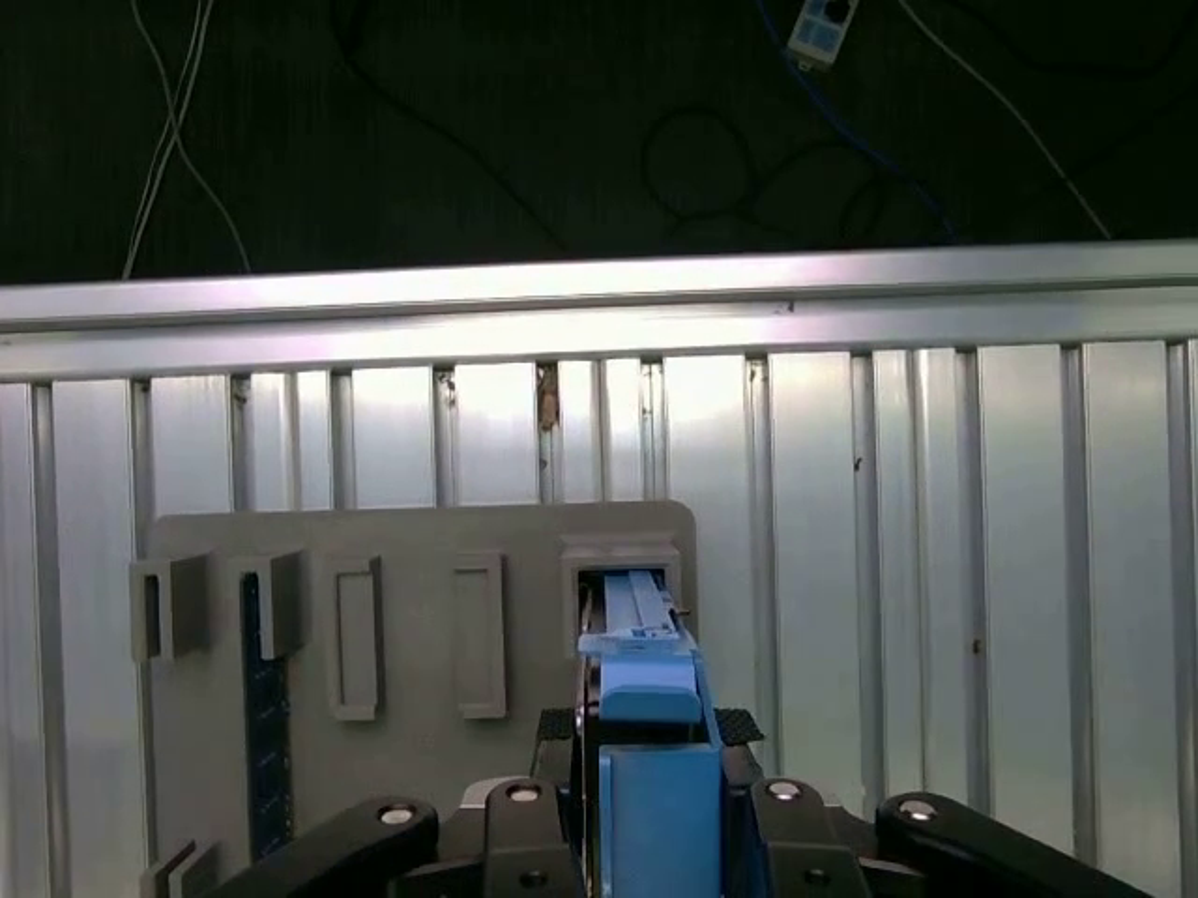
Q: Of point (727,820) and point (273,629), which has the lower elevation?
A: Point (273,629).
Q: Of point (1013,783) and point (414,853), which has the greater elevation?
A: Point (414,853).
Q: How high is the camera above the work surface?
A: 29cm.
